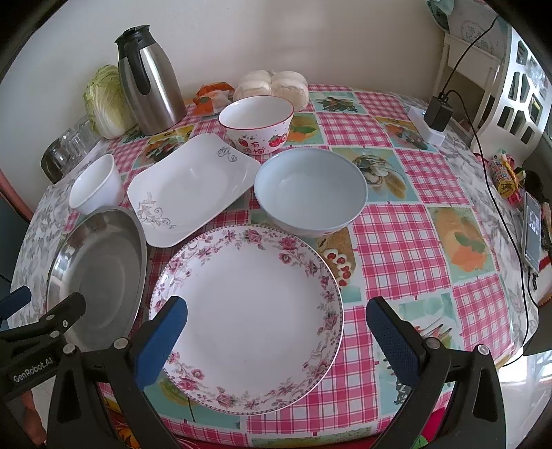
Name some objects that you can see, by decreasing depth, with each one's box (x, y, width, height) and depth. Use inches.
orange plastic bag: [193, 82, 41, 33]; 14.2 in
small white bowl: [218, 96, 76, 59]; 13.1 in
white power strip: [407, 106, 38, 40]; 12.1 in
white floral plate: [127, 133, 133, 114]; 10.6 in
small white bowl: [254, 147, 114, 90]; 9.2 in
white floral plate: [149, 224, 194, 191]; 7.3 in

